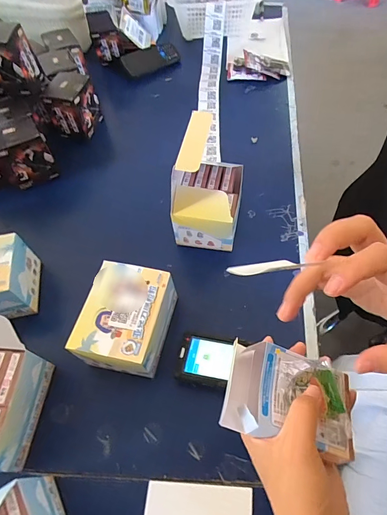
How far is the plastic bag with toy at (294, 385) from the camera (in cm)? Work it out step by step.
Endpoints: (272, 344), (347, 449)
True span ≈ 9.8 cm
Span in the image = sqrt((347 - 272)^2 + (449 - 344)^2) = 129 px
Focal length ≈ 340 px
Depth = focal length * true span / span in the image = 340 * 9.8 / 129 = 25.8 cm
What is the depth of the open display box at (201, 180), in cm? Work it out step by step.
Endpoints: (211, 113), (196, 248)
True span ≈ 22.9 cm
Span in the image = sqrt((211 - 196)^2 + (248 - 113)^2) = 136 px
Depth = focal length * true span / span in the image = 340 * 22.9 / 136 = 57.2 cm
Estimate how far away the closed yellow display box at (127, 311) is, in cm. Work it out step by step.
Endpoints: (137, 265), (106, 369)
True span ≈ 16.0 cm
Span in the image = sqrt((137 - 106)^2 + (369 - 265)^2) = 109 px
Depth = focal length * true span / span in the image = 340 * 16.0 / 109 = 49.9 cm
